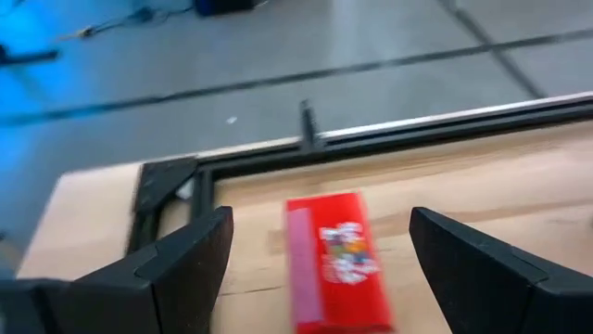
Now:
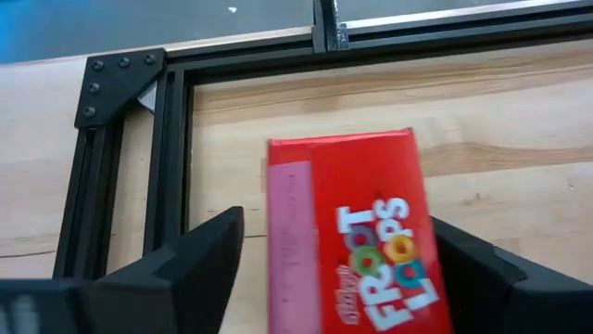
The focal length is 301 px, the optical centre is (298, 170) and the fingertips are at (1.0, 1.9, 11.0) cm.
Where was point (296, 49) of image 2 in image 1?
[290, 152]
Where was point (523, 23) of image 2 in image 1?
[451, 127]
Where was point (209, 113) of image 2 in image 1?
[227, 200]
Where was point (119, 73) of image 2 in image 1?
[164, 174]
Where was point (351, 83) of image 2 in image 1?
[330, 174]
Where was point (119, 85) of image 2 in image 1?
[164, 182]
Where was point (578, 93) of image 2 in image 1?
[491, 172]
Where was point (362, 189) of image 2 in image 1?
[335, 219]
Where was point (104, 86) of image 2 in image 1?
[153, 183]
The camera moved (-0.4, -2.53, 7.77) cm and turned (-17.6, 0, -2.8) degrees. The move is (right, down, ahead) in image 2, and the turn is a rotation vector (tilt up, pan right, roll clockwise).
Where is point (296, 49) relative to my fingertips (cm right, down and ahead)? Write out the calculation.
Match in image 1: (290, 152)
Lens distortion: small
Without the rotation = (290, 152) rotated by (17.6, 0, 2.8) degrees = (293, 54)
Parallax in y = 54 - 49 = 5 px, too small to triangulate
Depth by eye ≈ 23.0 cm
Right of the camera = (x - centre x) · depth / focal length = (296 - 298) · 23.0 / 301 = -0.2 cm
Down from the camera = (y - centre y) · depth / focal length = (49 - 170) · 23.0 / 301 = -9.2 cm
Offset = (right, down, depth) - fingertips = (-0.2, -9.2, 23.0) - (1.0, 1.9, 11.0) = (-1.2, -11.1, 12.0) cm
Between the fingers? no
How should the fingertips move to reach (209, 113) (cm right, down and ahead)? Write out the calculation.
Match in image 1: (227, 200)
Lens distortion: small
Without the rotation = (227, 200) rotated by (17.6, 0, 2.8) degrees = (227, 103)
Parallax in x = 227 - 209 = 18 px
Pixels from centre = 227 - 298 = -71 px
Depth = (focal length · move right - pixels from centre · move ahead) / parallax = (301 · (-0.4) - (-71) · 7.77) / 18 = (-120.4 - (-551.67)) / 18 = 431.27 / 18 = 24.0 cm
Right of the camera = (x - centre x) · depth / focal length = (209 - 298) · 24.0 / 301 = -7.1 cm
Down from the camera = (y - centre y) · depth / focal length = (113 - 170) · 24.0 / 301 = -4.5 cm
Offset = (right, down, depth) - fingertips = (-7.1, -4.5, 24.0) - (1.0, 1.9, 11.0) = (-8.1, -6.4, 13.0) cm
Between the fingers? no
